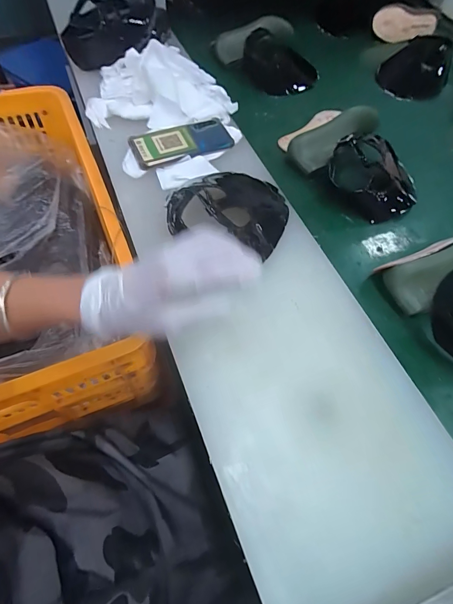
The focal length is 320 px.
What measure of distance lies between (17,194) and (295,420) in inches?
24.69

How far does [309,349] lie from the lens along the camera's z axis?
1.253 feet

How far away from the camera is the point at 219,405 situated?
1.136ft

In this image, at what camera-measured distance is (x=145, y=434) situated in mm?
440

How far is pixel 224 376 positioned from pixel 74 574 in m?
0.21

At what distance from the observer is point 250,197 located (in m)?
0.51

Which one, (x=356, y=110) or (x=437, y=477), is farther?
(x=356, y=110)

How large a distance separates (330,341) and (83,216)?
1.722 feet

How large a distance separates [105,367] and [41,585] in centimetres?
21.0

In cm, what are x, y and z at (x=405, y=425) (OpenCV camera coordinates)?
(19.7, 13.6, 35.4)

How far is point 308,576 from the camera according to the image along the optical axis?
0.907 ft

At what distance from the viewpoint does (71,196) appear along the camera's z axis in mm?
653

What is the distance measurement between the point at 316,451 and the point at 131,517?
0.20m

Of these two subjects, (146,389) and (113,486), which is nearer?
(113,486)

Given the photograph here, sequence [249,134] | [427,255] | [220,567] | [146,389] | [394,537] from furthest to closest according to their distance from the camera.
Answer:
[249,134] > [146,389] > [427,255] > [220,567] > [394,537]

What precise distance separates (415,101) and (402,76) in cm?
7.2

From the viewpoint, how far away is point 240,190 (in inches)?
19.82

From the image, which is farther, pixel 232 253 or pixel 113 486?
pixel 113 486

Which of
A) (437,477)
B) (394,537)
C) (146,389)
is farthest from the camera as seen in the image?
(146,389)

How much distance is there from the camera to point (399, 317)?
0.46m

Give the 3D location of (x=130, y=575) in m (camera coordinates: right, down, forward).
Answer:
(-0.089, 0.252, 0.296)

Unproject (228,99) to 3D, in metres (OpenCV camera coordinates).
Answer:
(0.004, -0.367, 0.582)

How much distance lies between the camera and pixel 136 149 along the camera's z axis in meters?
0.51
